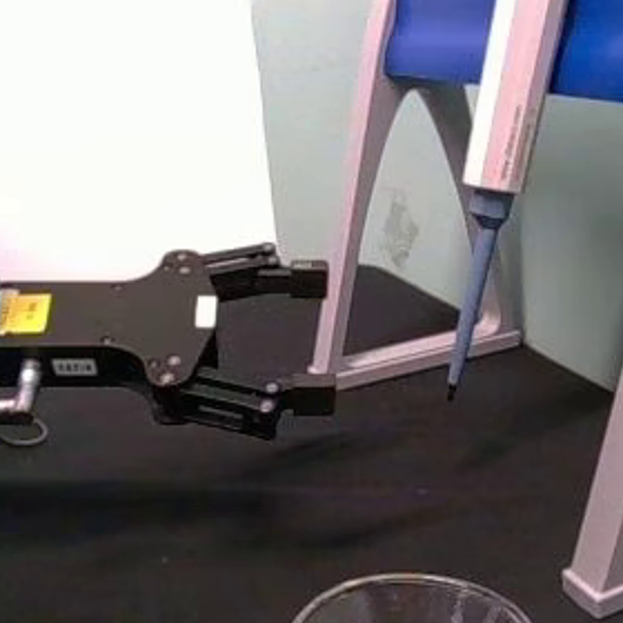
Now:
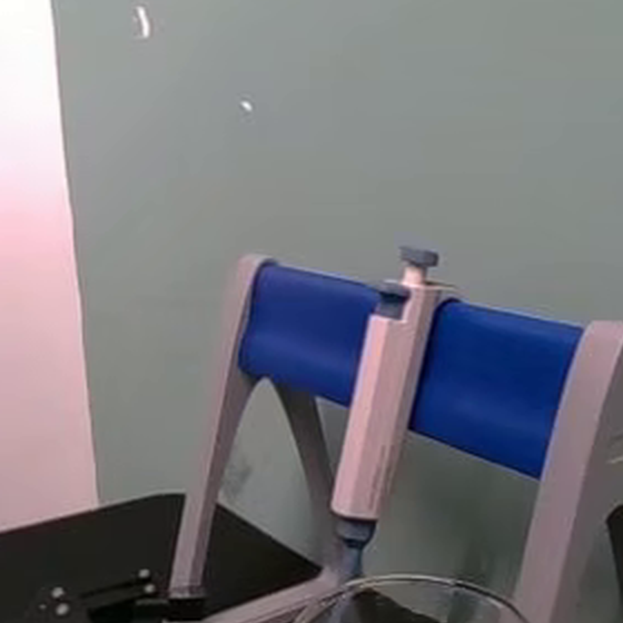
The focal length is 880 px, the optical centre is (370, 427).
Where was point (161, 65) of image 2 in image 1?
out of view
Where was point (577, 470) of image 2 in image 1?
out of view
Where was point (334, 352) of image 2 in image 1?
[478, 28]
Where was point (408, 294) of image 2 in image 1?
out of view
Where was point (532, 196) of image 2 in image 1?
out of view
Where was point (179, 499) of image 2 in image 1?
hidden
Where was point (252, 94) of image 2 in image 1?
out of view
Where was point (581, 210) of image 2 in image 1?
out of view
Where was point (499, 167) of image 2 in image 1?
out of view
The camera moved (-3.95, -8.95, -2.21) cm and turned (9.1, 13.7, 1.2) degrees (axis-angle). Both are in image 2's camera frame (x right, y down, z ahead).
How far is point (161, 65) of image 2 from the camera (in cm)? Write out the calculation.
Same point in image 1: out of view, so can't triangulate
Estimated depth ≈ 78.9 cm
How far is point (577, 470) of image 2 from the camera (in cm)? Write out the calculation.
Same point in image 1: out of view, so can't triangulate
Estimated depth ≈ 36.5 cm
